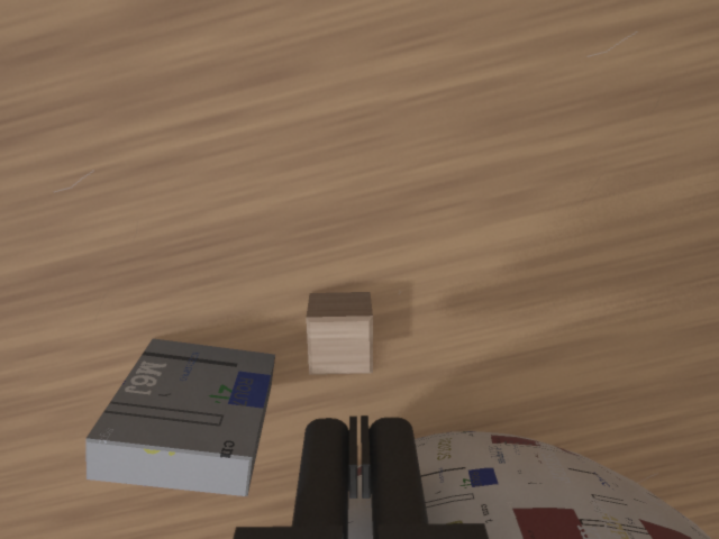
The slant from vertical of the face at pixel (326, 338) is 90 deg.
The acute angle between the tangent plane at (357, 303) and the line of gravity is 0 deg.
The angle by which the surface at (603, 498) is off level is 79 deg.
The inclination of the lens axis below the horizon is 68 deg.
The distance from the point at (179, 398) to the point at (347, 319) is 2.6 inches.
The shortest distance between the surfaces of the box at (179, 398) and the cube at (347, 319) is 0.6 inches.
